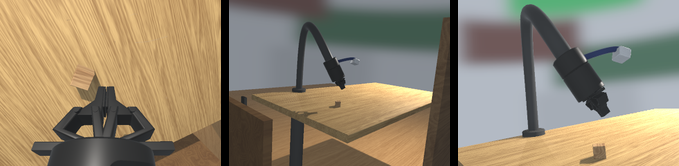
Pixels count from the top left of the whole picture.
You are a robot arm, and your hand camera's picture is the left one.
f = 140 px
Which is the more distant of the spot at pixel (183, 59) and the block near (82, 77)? Looks like the spot at pixel (183, 59).
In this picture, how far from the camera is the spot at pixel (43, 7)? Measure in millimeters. Approximately 180 mm.
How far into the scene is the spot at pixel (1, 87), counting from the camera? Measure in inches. The spot at pixel (1, 87) sits about 8.3 in away.
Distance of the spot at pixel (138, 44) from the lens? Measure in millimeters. It's about 218 mm away.
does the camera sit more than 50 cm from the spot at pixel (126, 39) No.
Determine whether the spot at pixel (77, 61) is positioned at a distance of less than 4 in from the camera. No.
